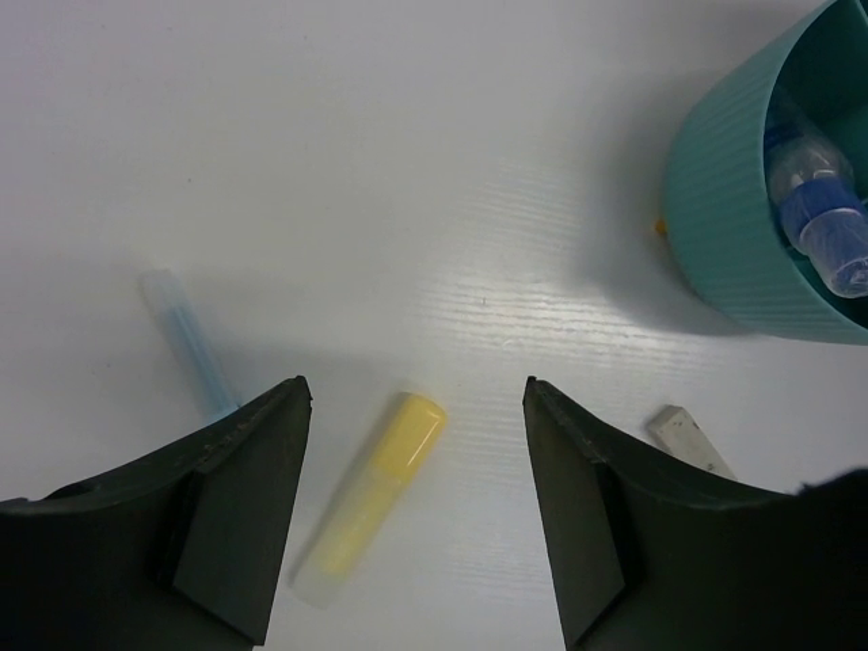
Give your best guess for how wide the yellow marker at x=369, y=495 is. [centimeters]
2.3 cm
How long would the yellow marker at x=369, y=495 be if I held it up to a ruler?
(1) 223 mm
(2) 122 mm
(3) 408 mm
(2) 122 mm
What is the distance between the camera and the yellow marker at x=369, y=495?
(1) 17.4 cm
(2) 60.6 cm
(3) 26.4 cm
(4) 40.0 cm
(3) 26.4 cm
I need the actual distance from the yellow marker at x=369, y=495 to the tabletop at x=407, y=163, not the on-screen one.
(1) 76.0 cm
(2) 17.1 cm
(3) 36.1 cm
(2) 17.1 cm
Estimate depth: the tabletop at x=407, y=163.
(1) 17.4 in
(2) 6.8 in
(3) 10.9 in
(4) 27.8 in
(3) 10.9 in
